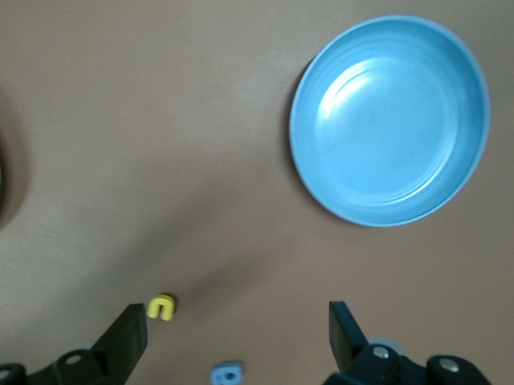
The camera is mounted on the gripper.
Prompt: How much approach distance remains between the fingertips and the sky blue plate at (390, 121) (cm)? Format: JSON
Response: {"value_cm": 16.4}

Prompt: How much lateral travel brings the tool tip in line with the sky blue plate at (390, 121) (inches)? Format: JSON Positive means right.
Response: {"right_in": 5.8}

